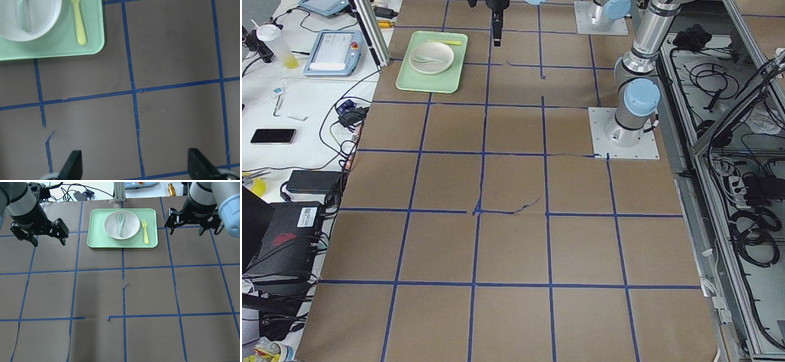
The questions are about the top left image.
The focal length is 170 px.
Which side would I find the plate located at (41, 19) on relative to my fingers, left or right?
left

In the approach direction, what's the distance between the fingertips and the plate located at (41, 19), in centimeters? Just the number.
30.0

